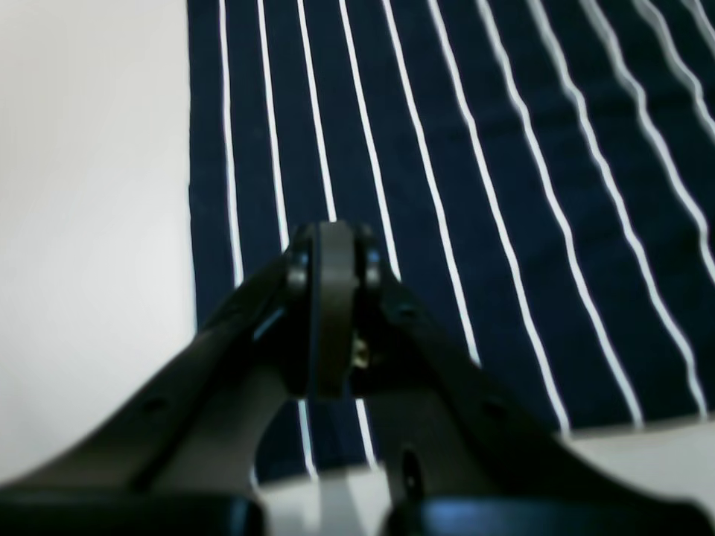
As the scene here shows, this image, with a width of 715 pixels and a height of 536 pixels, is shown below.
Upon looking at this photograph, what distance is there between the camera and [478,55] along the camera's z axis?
9.50 inches

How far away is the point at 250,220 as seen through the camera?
220mm

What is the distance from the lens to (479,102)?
0.23 m

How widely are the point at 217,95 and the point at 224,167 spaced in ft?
0.17

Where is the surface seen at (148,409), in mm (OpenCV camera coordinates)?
(-32, 22, 60)

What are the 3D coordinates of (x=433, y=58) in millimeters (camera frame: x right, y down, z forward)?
(44, -124, 244)

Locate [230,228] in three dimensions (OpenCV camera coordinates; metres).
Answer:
(-0.070, -0.022, 0.220)

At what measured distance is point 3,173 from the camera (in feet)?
0.79

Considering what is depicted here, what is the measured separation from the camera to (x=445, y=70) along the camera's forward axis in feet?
0.79

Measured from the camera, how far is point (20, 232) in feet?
0.74

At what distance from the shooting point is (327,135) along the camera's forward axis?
0.23 m

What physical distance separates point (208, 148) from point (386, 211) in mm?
114

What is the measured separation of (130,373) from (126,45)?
0.727 ft

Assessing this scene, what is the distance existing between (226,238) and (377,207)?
0.08 metres

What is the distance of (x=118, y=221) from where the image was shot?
0.723 ft

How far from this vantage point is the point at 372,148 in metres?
0.23

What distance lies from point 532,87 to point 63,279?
279 mm

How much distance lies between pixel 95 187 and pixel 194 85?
3.46 inches
